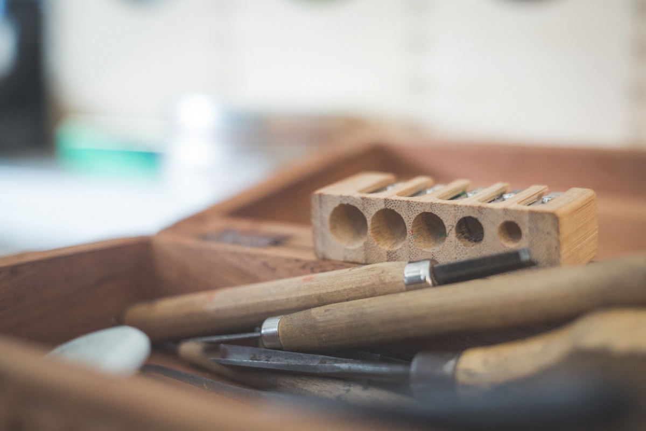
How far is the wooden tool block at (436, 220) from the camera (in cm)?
53.5
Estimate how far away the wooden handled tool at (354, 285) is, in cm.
54.2
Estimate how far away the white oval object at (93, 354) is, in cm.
54.6
